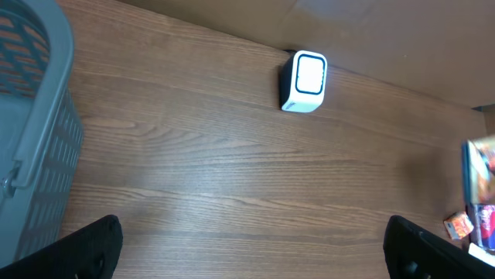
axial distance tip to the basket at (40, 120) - 11.0 centimetres
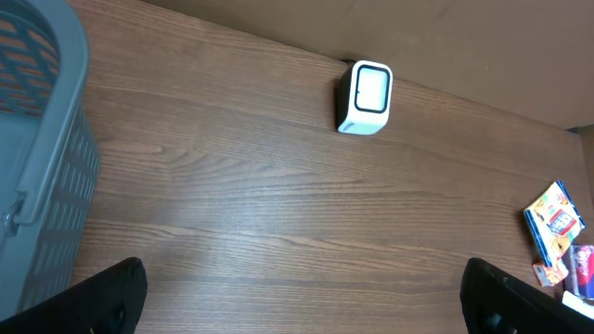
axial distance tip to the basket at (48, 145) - 11.0 centimetres
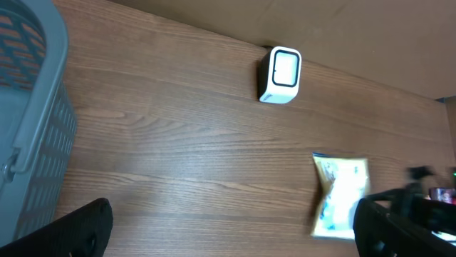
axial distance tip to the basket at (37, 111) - 11.0 centimetres
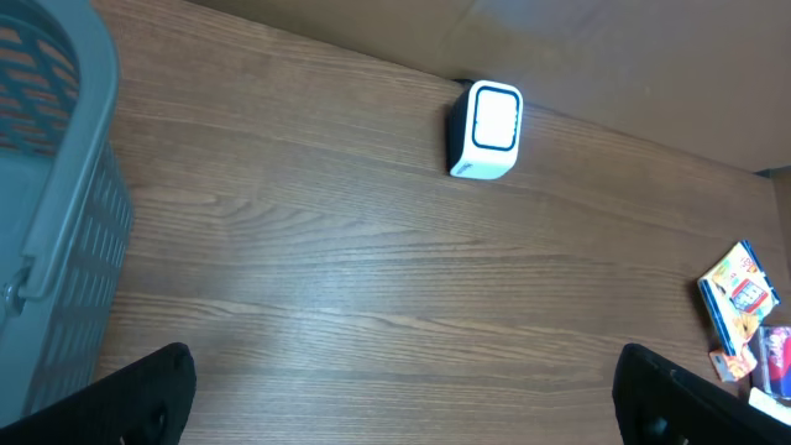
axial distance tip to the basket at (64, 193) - 11.0 centimetres
